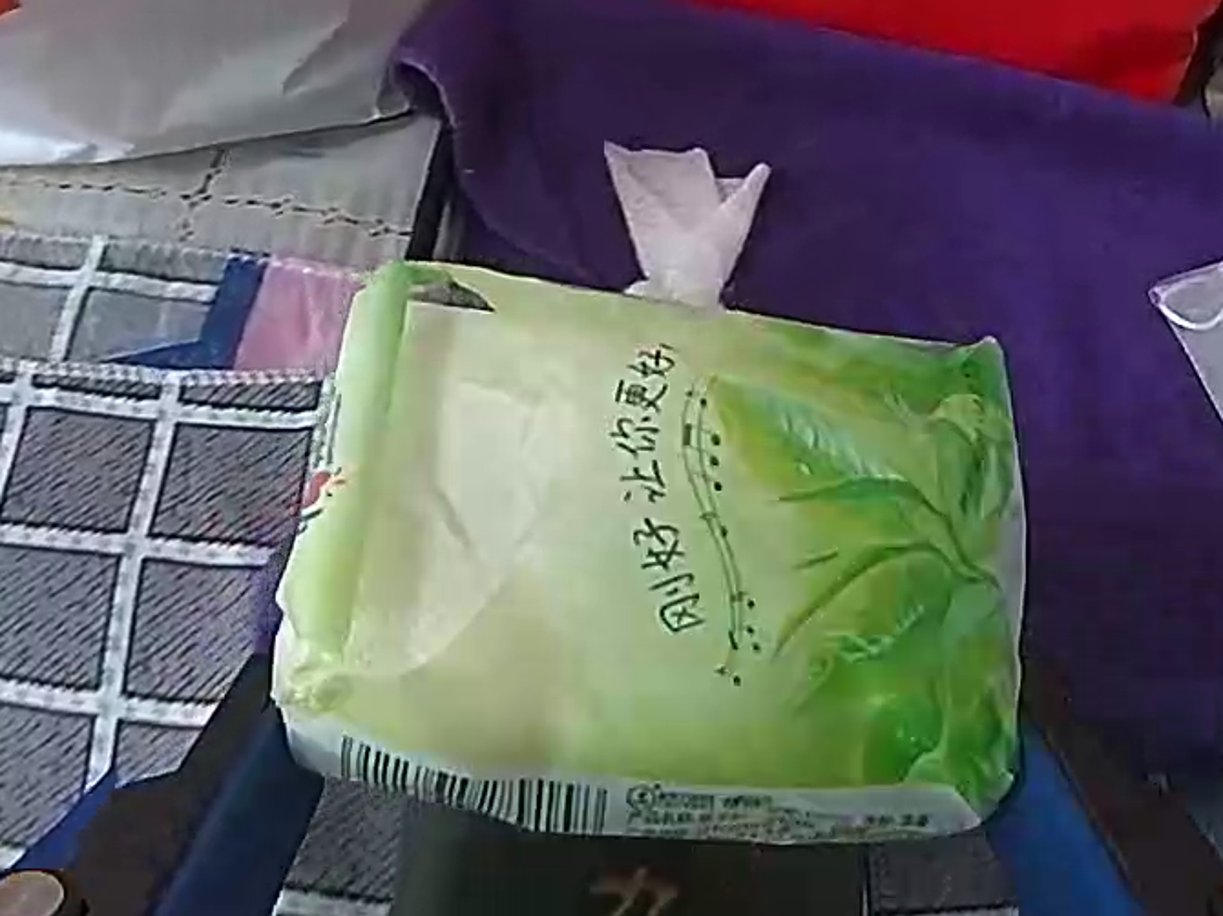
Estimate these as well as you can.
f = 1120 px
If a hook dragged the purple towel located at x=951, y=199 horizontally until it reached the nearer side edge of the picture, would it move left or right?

Right

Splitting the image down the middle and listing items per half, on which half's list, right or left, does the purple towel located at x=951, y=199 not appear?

Left

